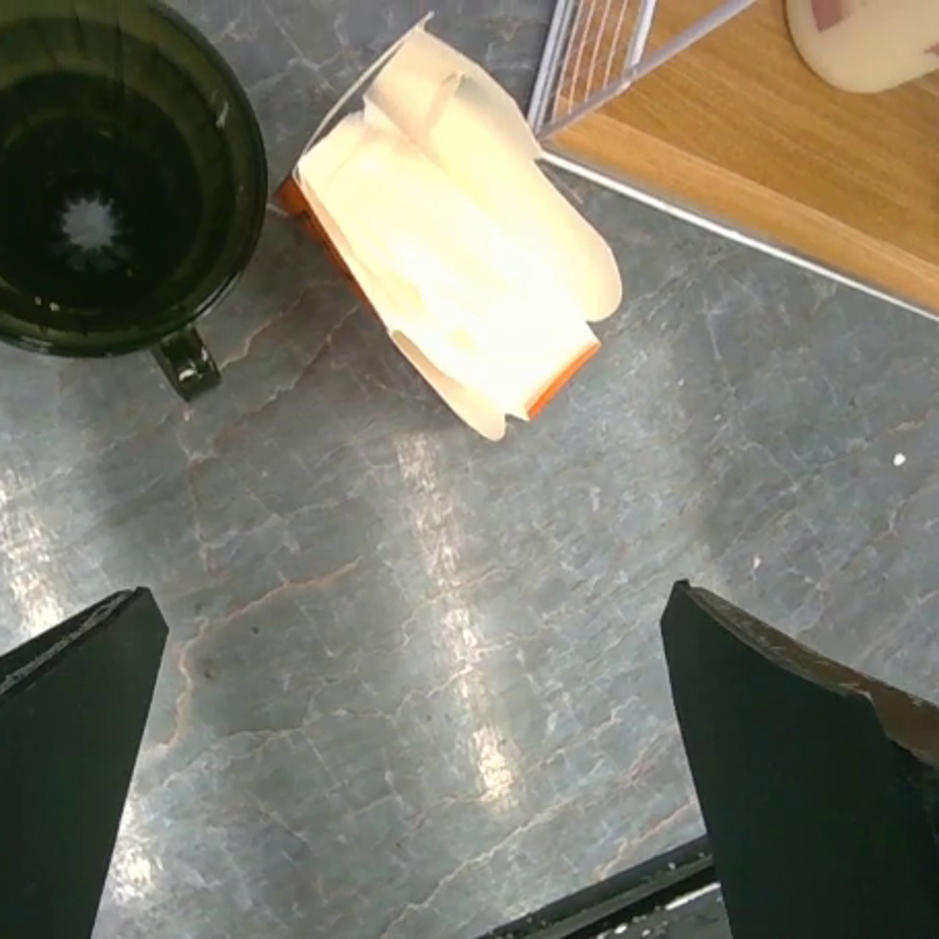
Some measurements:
The olive-dark dripper at pixel (x=62, y=149) sits 0.23 meters from the gripper's fingertips.
